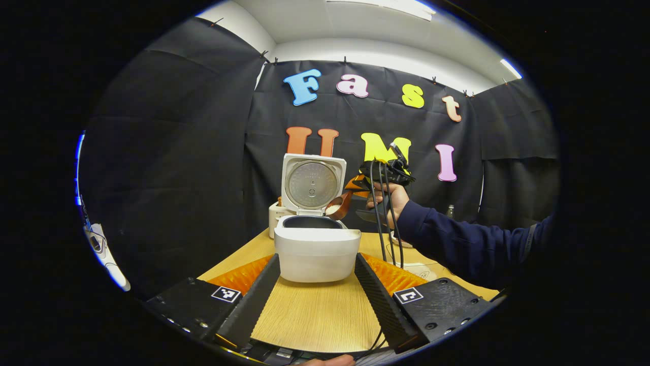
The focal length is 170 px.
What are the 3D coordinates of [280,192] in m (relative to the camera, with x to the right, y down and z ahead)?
(-0.251, 0.043, 0.896)

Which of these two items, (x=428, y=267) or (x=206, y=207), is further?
(x=206, y=207)

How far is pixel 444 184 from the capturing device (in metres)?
0.85

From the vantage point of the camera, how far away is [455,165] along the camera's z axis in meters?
0.82

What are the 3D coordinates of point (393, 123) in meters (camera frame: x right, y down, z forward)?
(0.445, -0.456, 0.906)

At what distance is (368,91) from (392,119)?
0.891 feet

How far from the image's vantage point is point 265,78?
822 mm

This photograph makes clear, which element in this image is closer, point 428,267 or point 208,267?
point 428,267

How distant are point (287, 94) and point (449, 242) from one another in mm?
1131

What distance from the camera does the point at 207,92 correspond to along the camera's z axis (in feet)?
1.68

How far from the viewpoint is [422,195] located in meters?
0.87

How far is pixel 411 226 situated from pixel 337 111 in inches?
33.59

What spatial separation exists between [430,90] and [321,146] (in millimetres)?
1035

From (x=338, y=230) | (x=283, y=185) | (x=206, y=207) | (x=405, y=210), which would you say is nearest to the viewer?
(x=405, y=210)

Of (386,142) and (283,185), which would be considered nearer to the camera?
(283,185)

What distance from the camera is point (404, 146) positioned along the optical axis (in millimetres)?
897

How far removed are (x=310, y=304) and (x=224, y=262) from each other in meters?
0.30

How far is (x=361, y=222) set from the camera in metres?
0.92

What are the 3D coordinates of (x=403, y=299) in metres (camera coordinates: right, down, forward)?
(0.044, 0.070, 0.060)

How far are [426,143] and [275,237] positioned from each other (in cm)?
104.5

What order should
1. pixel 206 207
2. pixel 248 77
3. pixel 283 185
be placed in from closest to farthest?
pixel 283 185 → pixel 206 207 → pixel 248 77

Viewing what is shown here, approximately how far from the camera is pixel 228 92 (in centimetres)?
63.5

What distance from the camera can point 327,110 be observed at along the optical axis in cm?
89.0
